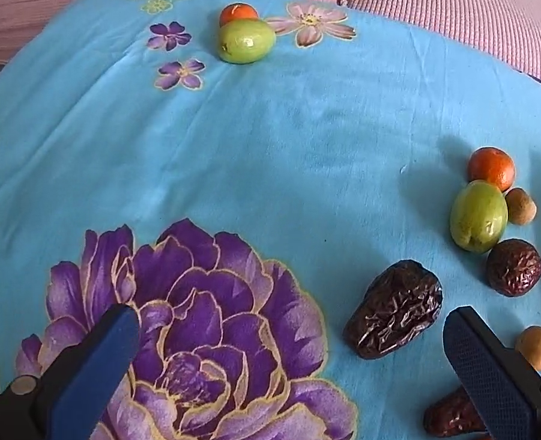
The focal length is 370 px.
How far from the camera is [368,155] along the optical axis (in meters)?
0.243

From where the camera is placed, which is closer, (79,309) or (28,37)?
(79,309)

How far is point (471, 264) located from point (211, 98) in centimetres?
21.4

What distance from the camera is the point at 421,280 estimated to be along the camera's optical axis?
6.49 inches

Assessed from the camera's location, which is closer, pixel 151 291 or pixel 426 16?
pixel 151 291

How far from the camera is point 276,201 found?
0.220 metres

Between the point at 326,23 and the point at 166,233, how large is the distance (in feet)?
0.848

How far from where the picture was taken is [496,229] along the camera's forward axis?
0.189 m

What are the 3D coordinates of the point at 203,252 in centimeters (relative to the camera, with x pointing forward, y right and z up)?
(20.0, -3.7, -1.8)

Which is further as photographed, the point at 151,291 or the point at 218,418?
the point at 151,291

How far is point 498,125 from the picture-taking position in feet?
0.872

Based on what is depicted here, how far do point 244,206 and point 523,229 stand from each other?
0.639ft

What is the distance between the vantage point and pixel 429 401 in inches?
6.34

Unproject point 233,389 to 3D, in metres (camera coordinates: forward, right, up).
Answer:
(0.165, -0.018, -0.082)

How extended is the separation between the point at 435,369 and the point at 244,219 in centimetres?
13.6

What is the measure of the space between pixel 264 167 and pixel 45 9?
0.534 metres

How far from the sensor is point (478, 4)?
39.0 cm

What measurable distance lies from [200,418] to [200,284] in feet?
0.227

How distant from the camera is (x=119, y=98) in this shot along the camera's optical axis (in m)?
0.256

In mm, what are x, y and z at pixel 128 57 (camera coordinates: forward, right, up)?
(281, -125, 139)

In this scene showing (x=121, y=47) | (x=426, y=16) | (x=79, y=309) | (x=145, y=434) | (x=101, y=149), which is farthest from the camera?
(x=426, y=16)

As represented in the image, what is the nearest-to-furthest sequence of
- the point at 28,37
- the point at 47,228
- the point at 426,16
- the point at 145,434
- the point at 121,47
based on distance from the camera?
the point at 145,434 → the point at 47,228 → the point at 121,47 → the point at 426,16 → the point at 28,37

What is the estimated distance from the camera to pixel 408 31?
1.059 feet
